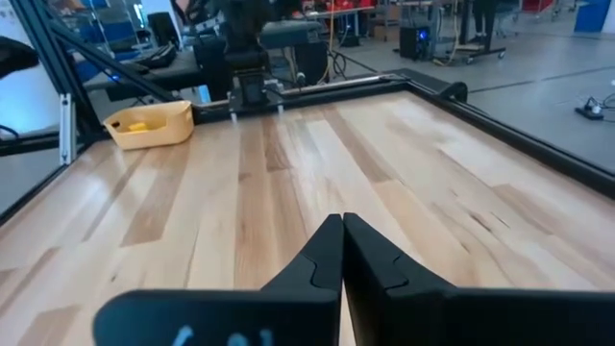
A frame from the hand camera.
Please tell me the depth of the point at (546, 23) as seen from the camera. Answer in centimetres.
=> The point at (546, 23) lies at roughly 556.6 centimetres from the camera.
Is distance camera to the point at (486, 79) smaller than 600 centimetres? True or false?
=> True
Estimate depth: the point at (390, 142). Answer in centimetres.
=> The camera sees the point at (390, 142) at a depth of 51.7 centimetres.
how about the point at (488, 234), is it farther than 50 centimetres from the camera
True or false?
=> False
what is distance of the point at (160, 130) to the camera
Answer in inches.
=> The point at (160, 130) is at a depth of 23.1 inches.
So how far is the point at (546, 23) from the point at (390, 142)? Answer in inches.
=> The straight-line distance between the point at (546, 23) and the point at (390, 142) is 276.0 inches.
